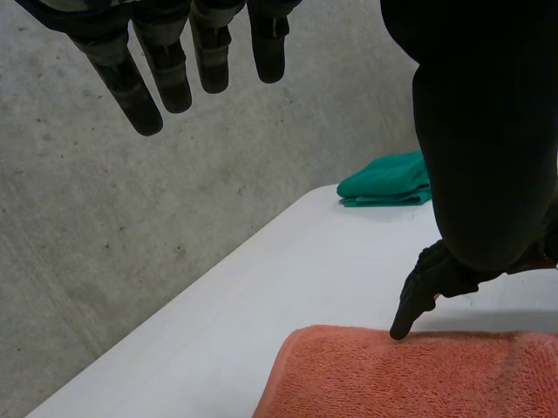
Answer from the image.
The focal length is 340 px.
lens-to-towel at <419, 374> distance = 240 mm.
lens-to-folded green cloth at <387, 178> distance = 613 mm.
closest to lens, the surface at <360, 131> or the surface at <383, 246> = The surface at <383, 246>.
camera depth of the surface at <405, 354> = 258 mm.
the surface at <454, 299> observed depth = 347 mm.
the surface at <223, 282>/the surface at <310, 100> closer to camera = The surface at <223, 282>.
